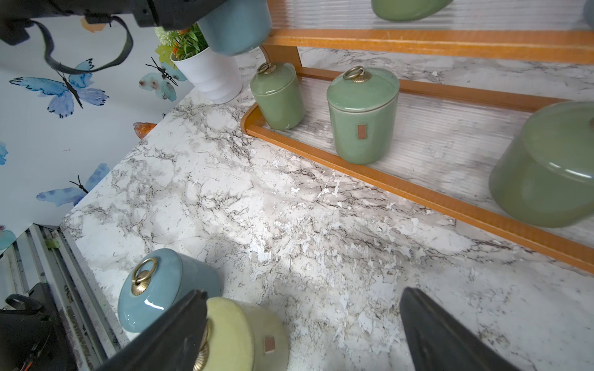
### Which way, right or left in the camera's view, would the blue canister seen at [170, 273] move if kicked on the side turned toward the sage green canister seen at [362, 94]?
left

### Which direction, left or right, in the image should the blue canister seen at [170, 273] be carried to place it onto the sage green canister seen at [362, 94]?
right

